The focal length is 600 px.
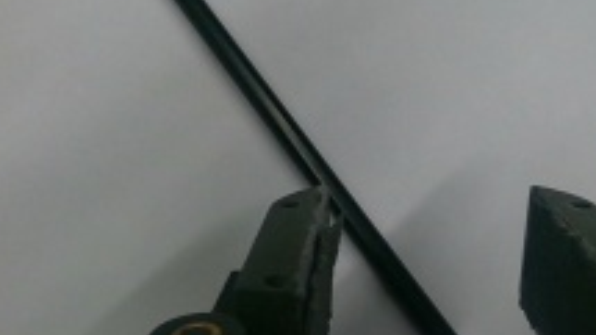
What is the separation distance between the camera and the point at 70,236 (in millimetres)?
134

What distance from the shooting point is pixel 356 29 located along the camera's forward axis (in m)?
0.149

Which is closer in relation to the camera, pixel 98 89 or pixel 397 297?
pixel 397 297

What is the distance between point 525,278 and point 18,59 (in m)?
0.123

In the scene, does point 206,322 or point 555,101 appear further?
point 555,101

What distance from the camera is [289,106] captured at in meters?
0.142

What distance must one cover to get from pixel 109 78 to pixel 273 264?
8.6 cm

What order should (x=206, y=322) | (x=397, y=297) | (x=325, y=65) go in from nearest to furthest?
(x=206, y=322) → (x=397, y=297) → (x=325, y=65)

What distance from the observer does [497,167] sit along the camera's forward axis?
0.442 ft

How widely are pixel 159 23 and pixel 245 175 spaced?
0.146 ft

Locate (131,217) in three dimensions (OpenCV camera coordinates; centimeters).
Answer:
(-3.5, 1.1, 13.5)

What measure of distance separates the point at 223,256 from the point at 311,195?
40 mm

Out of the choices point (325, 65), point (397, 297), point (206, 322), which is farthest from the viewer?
point (325, 65)

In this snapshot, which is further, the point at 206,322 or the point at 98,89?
the point at 98,89

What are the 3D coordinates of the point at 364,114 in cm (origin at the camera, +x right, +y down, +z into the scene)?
(1.6, -1.2, 14.1)

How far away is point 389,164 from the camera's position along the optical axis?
0.136 metres

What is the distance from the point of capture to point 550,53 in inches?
5.68

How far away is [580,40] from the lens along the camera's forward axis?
0.145 m

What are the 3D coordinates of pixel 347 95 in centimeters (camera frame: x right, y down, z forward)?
(1.2, -1.7, 14.3)

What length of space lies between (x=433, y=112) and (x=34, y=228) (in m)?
0.092

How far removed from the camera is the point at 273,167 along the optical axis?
0.137m

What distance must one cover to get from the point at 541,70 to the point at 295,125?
6.2 cm

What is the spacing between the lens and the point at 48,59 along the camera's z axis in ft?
0.489
